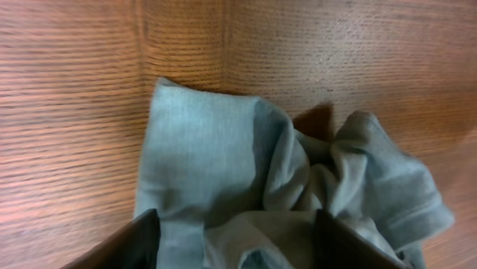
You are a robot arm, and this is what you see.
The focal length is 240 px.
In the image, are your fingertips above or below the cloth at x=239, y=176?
below

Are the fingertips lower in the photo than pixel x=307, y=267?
no

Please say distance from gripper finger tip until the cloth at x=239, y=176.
approx. 30mm

